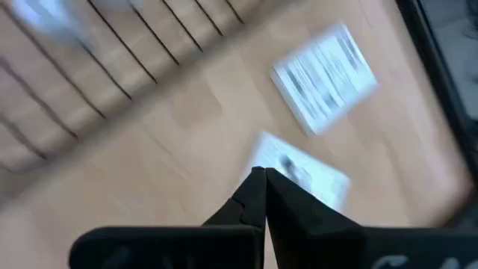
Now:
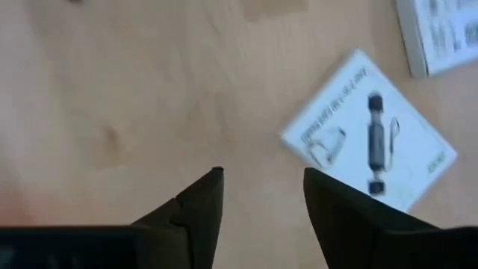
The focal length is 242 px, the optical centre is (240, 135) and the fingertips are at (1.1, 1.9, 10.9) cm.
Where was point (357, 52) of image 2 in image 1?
[264, 133]
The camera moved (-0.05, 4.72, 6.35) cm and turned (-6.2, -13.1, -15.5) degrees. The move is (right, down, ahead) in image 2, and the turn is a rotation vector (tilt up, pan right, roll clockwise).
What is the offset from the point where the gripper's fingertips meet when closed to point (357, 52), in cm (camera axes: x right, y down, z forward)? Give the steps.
Match in image 1: (264, 133)
Lens distortion: small
With the camera's turn undone = (264, 133) rotated by (6.2, 13.1, 15.5) degrees = (325, 121)
Shift in y = 121 - 52 = 69 px
Pixels from centre = 121 - 135 = -14 px
Depth = (focal length · move down - pixels from centre · move ahead) / shift = (242 · 4.72 - (-14) · 6.35) / 69 = (1142.24 - (-88.9)) / 69 = 1231.14 / 69 = 17.8 cm
Right of the camera = (x - centre x) · depth / focal length = (357 - 240) · 17.8 / 242 = 8.6 cm
Down from the camera = (y - centre y) · depth / focal length = (52 - 135) · 17.8 / 242 = -6.1 cm
Offset = (right, down, depth) - fingertips = (8.6, -6.1, 17.8) - (1.1, 1.9, 10.9) = (7.5, -8.0, 6.9) cm
Between the fingers? no
